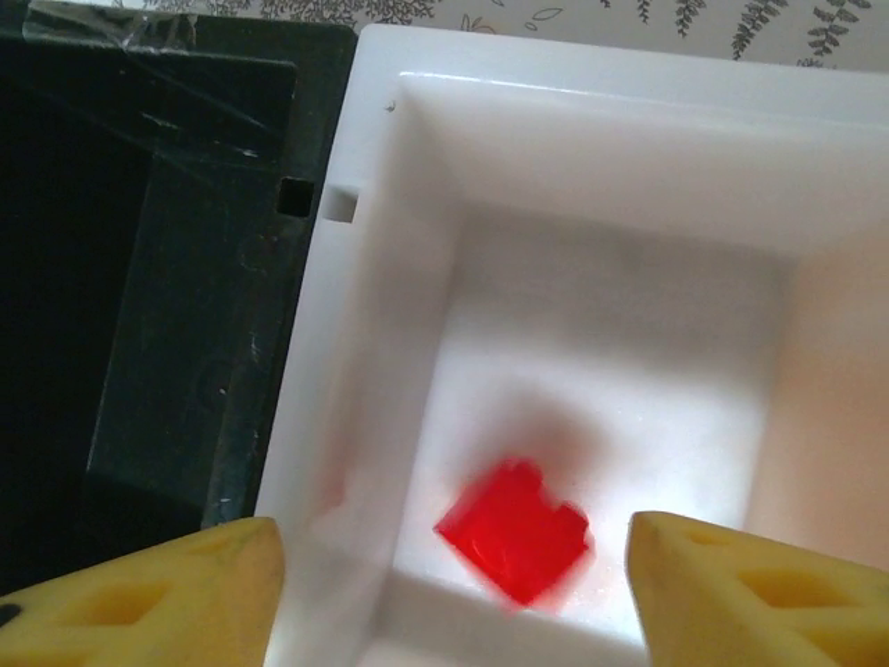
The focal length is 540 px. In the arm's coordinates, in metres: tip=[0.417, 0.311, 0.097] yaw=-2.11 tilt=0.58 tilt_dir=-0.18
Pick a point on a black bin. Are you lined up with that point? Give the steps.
Black bin: pixel (168, 278)
Going straight down, the gripper lands at: (498, 483)
Error right in the image ~ -0.121 m
Error up in the image ~ 0.068 m
Image right, in the arm's axes = (cos(yaw), sin(yaw)) = (cos(-2.11), sin(-2.11)) = (-0.513, -0.858)
Image up, in the arm's axes = (-sin(yaw), cos(yaw)) = (0.858, -0.513)
Move = error right * image right + error up * image up = -0.121 * (-0.513, -0.858) + 0.068 * (0.858, -0.513) = (0.120, 0.069) m
New position = tip + move = (0.417, 0.311) + (0.120, 0.069) = (0.537, 0.380) m
Length of the move = sqrt(0.120**2 + 0.069**2) = 0.138 m
Lined up (within 0.02 m)? 0.138 >= 0.02, so no
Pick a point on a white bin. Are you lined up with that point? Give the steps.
White bin: pixel (368, 349)
Going straight down, the gripper lands at: (498, 483)
Error right in the image ~ -0.022 m
Error up in the image ~ 0.035 m
Image right, in the arm's axes = (cos(yaw), sin(yaw)) = (cos(-2.11), sin(-2.11)) = (-0.513, -0.858)
Image up, in the arm's axes = (-sin(yaw), cos(yaw)) = (0.858, -0.513)
Move = error right * image right + error up * image up = -0.022 * (-0.513, -0.858) + 0.035 * (0.858, -0.513) = (0.041, 0.001) m
New position = tip + move = (0.417, 0.311) + (0.041, 0.001) = (0.458, 0.312) m
Length of the move = sqrt(0.041**2 + 0.001**2) = 0.041 m
Lined up (within 0.02 m)? 0.041 >= 0.02, so no
